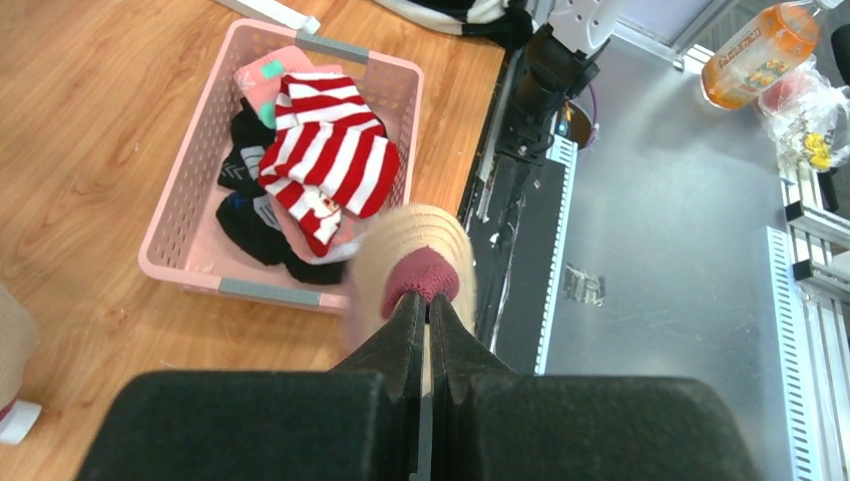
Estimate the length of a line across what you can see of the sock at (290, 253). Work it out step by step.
Real size ≈ 12.9 cm
Endpoints: (226, 197), (326, 284)
Size in the image = sqrt((326 - 226)^2 + (284 - 197)^2) = 133 px
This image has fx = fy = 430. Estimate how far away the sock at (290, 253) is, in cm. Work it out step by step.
Distance from the camera = focal length * real size / size in the image = 430 * 12.9 / 133 = 41.7 cm
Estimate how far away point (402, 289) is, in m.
0.142
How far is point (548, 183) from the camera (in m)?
0.586
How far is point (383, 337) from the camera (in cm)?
9.7
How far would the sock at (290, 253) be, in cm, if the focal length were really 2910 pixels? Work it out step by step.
Distance from the camera = focal length * real size / size in the image = 2910 * 12.9 / 133 = 282.2 cm
